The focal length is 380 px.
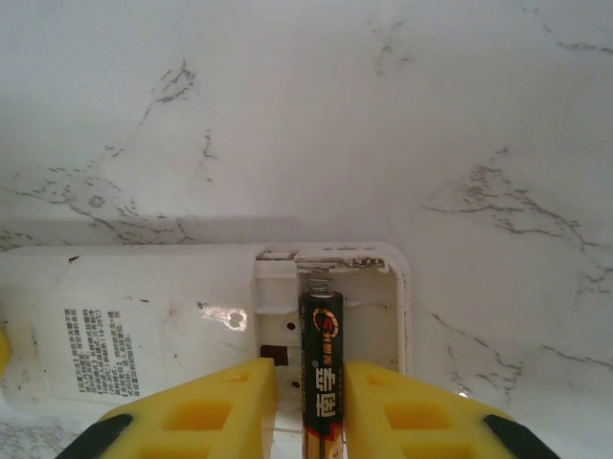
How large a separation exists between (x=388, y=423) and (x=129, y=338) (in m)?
0.072

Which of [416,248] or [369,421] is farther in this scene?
[416,248]

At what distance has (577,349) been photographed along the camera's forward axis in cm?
9.2

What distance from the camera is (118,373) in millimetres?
103

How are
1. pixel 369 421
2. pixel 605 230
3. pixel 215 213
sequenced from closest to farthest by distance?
1. pixel 369 421
2. pixel 605 230
3. pixel 215 213

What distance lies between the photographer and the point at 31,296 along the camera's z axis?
106 millimetres

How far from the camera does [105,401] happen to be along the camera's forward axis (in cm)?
10.6

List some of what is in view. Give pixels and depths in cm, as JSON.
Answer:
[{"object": "remote", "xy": [144, 316], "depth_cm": 9.9}, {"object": "table", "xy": [287, 95], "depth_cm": 9.8}, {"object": "little metal spring", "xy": [320, 277], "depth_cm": 9.8}, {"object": "battery", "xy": [322, 354], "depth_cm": 8.6}]

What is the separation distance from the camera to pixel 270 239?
0.345 ft

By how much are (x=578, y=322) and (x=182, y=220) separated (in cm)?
10.7

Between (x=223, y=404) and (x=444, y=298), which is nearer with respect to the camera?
(x=223, y=404)

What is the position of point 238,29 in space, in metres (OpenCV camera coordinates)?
(-0.018, -0.053, 0.098)

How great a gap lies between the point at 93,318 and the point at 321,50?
3.67 inches

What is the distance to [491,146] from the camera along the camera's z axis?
8.9cm

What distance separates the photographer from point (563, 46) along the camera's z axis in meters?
0.082

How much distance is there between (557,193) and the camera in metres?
0.087

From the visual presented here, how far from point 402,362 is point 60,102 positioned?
0.411 ft

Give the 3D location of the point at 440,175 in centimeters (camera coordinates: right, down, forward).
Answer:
(3.3, -1.4, 9.2)
